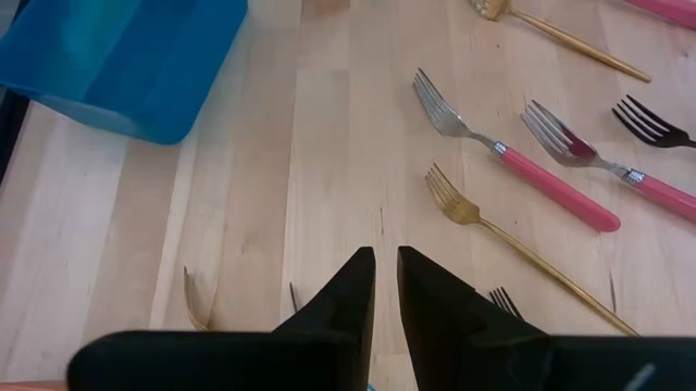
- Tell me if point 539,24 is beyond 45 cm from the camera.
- No.
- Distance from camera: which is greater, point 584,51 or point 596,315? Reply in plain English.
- Of the pair point 584,51 and point 596,315, the one farther out is point 584,51.
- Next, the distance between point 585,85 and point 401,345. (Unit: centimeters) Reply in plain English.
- Taking depth into account, point 585,85 and point 401,345 are 27.1 cm apart.
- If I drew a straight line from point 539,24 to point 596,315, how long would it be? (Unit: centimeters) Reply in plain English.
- The actual distance between point 539,24 and point 596,315 is close to 25.7 cm.
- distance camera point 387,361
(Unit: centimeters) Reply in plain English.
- The camera is separated from point 387,361 by 24.0 cm.
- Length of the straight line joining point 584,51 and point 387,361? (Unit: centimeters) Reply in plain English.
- A straight line from point 584,51 to point 387,361 would be 31.5 cm long.
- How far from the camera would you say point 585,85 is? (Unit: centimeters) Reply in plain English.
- The estimated depth of point 585,85 from the camera is 30.6 cm.
